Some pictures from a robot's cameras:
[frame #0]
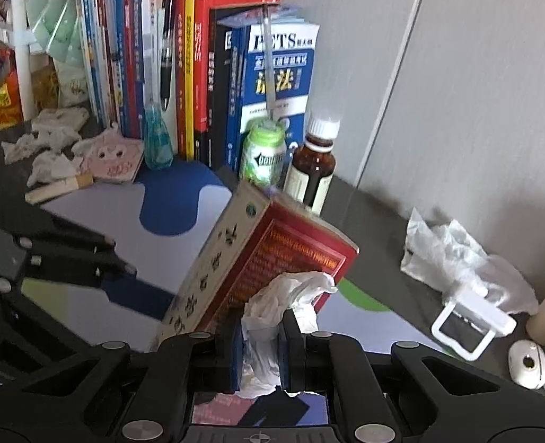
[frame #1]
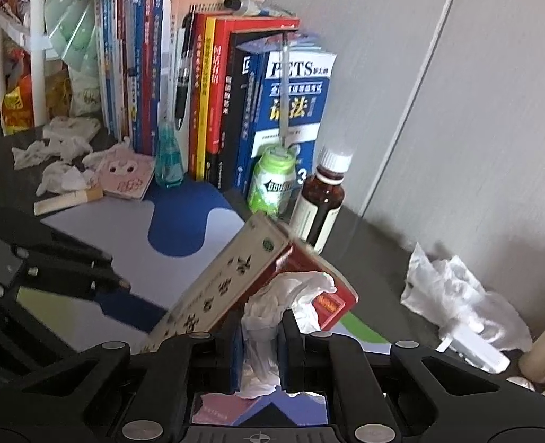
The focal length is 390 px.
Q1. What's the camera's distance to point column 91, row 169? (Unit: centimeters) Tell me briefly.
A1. Roughly 41.3 cm.

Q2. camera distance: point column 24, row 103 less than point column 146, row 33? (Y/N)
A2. N

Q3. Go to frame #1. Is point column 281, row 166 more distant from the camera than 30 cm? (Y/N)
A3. Y

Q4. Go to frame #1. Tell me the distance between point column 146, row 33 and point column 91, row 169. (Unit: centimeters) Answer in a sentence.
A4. That's roughly 16.6 cm.

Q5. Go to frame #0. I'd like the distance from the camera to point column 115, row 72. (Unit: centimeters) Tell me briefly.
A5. Looks like 42.9 cm.

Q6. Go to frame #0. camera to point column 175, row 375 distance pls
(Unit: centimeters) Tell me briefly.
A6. About 7.7 cm from the camera.

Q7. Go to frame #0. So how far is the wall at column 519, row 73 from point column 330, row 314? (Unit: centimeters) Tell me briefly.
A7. 30.3 cm or so.

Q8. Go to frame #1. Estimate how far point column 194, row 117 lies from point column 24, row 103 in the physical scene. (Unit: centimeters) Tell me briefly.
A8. Somewhere around 34.1 cm.

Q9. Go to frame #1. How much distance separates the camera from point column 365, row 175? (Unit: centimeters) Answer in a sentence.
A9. It's about 49.2 cm away.

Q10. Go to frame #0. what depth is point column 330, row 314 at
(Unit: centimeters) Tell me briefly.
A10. Approximately 34.2 cm.

